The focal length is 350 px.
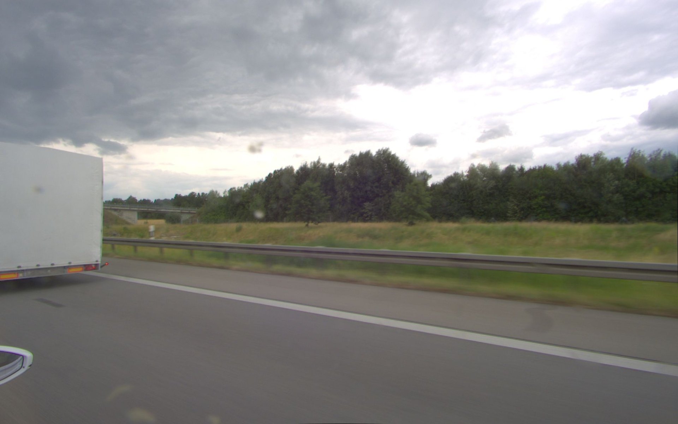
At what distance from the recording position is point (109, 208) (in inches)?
306

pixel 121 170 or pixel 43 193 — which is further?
pixel 121 170

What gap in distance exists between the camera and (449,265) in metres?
7.58

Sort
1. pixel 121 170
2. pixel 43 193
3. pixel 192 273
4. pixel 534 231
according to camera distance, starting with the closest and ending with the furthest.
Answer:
pixel 43 193
pixel 121 170
pixel 192 273
pixel 534 231

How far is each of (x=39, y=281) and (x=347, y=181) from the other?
6813 cm

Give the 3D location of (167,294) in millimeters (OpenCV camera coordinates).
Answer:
(-3495, 1485, 7052)

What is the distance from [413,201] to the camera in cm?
4623

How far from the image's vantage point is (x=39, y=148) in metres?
6.68

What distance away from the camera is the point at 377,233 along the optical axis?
39.5 m

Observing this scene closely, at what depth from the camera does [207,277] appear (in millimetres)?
9158

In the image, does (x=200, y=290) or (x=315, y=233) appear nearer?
(x=200, y=290)

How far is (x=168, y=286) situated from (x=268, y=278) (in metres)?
2.36

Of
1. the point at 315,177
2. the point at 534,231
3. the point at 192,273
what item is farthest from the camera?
the point at 315,177

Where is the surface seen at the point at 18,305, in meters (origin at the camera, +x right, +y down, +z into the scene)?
(-5.77, 1.50, 6.24)

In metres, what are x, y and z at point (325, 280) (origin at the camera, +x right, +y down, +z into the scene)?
(-0.34, 1.51, 8.71)

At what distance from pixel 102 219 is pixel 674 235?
39837 mm

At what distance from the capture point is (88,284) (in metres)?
8.01

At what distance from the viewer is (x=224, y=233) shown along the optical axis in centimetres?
5467

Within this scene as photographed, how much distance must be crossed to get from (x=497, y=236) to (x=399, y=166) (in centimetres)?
3376

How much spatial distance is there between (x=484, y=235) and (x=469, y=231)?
5.95 ft

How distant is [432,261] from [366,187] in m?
64.3

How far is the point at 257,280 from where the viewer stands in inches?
344
